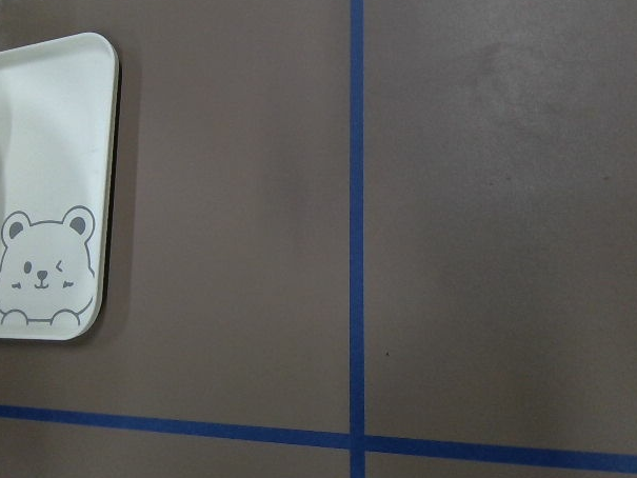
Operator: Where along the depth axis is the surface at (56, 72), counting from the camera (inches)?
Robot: approx. 17.9 in
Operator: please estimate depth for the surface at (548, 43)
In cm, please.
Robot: approx. 32.2 cm
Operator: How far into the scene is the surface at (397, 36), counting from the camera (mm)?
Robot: approx. 356 mm
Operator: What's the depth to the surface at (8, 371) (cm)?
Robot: approx. 42.1 cm
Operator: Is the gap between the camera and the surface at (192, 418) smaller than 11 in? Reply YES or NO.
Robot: NO
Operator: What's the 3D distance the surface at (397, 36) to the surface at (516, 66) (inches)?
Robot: approx. 3.4 in
